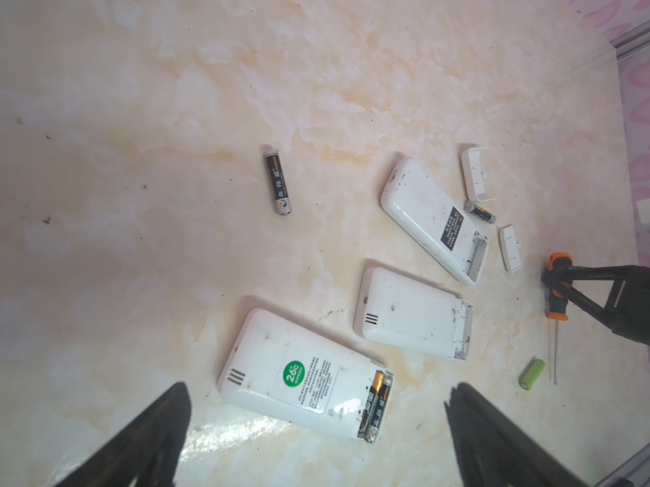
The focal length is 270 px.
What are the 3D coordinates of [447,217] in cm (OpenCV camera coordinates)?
(11.3, -2.2, 25.5)

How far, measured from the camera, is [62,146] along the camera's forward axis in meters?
0.14

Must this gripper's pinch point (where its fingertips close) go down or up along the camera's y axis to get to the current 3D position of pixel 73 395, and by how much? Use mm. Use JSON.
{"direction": "down", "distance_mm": 21}

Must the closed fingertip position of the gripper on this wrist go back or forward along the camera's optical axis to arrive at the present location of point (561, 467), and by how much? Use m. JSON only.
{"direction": "back", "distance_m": 0.033}

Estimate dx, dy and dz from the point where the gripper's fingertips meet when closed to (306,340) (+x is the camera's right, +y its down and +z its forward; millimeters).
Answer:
(-9, 9, 87)

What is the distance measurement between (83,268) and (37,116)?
77 millimetres

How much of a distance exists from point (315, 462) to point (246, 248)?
0.15 meters

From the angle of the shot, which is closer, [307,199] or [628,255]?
[307,199]

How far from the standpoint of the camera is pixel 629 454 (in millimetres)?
435

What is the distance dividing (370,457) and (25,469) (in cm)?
20.6

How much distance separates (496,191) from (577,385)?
0.28 m

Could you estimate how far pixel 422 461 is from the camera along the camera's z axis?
239 millimetres

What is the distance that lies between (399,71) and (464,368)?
28.2cm

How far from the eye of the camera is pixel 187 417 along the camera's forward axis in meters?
0.09

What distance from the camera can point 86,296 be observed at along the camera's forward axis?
14.0cm

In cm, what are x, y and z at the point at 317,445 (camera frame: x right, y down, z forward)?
(-0.6, 13.5, 19.5)

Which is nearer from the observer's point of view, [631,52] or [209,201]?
[209,201]

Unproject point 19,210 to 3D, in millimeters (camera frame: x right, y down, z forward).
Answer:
(-151, -15, 131)

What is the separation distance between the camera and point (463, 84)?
315 mm

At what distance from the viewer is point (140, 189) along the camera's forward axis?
15.6cm

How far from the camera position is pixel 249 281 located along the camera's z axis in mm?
182

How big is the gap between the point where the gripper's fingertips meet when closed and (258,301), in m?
0.10

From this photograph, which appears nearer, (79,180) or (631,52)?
(79,180)

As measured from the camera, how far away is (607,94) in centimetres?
53.3

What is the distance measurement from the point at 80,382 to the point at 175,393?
96 millimetres

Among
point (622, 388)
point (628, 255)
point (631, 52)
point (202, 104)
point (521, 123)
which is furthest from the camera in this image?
point (631, 52)

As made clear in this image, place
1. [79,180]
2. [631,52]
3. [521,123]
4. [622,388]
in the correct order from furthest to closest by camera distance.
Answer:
[631,52] > [622,388] > [521,123] > [79,180]
